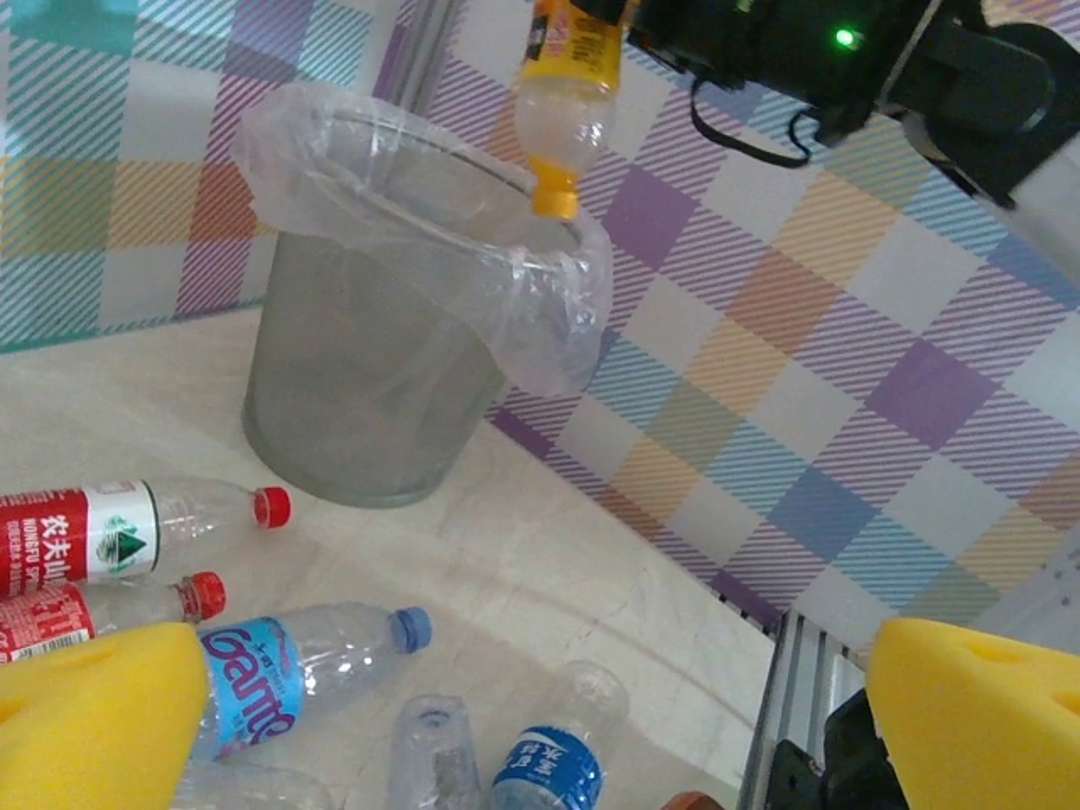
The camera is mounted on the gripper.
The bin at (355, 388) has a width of twenty-eight centimetres.
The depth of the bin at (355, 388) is fifty-three centimetres.
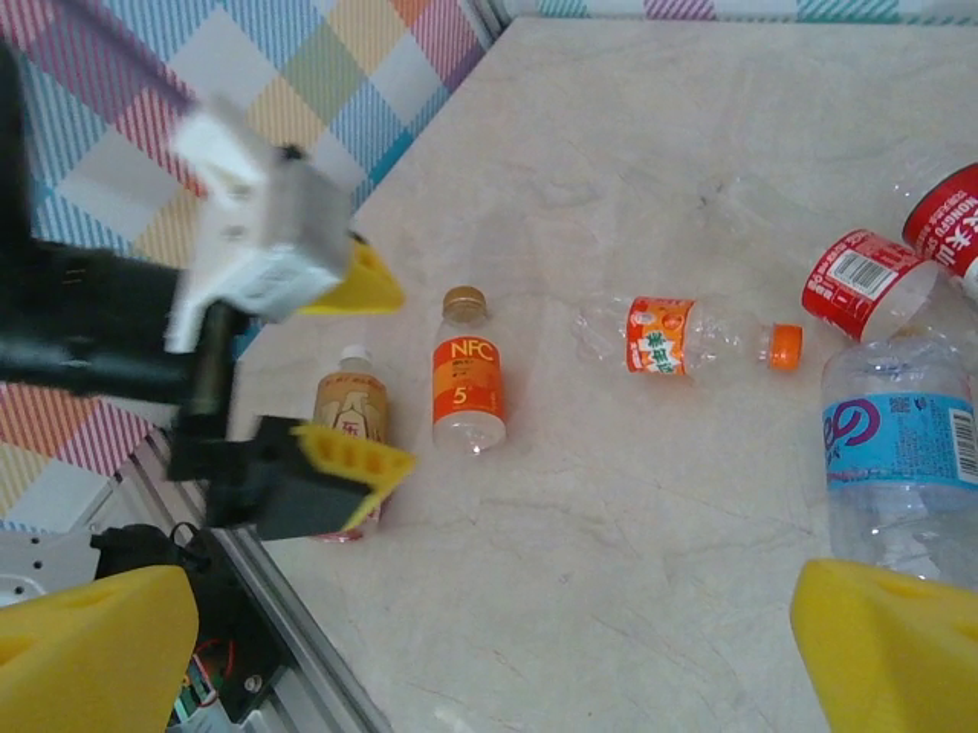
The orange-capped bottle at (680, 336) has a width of five centimetres.
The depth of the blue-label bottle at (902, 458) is twenty-nine centimetres.
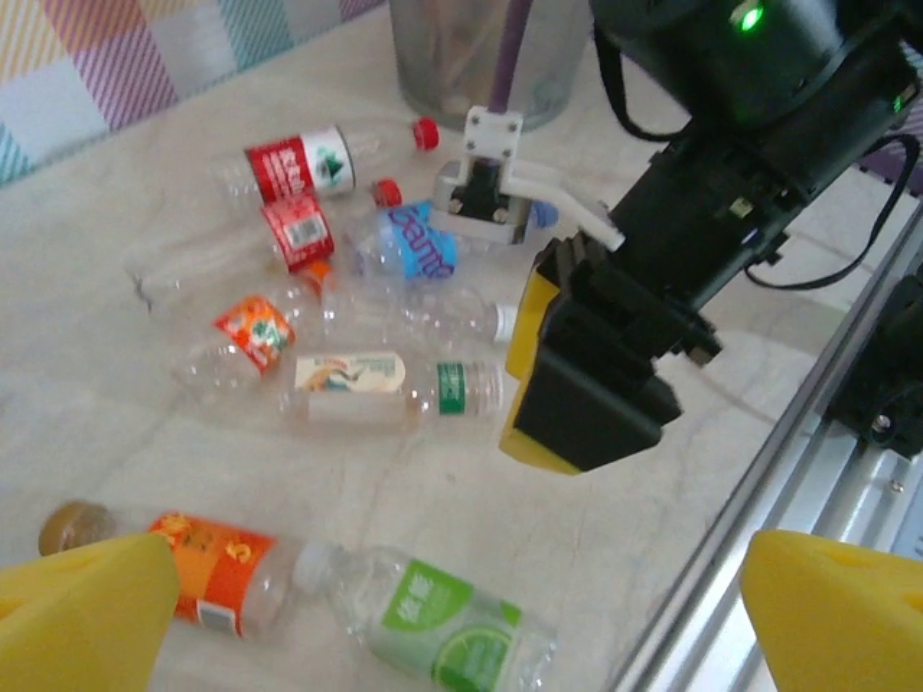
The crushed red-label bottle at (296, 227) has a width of five centimetres.
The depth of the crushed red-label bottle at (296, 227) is forty-eight centimetres.
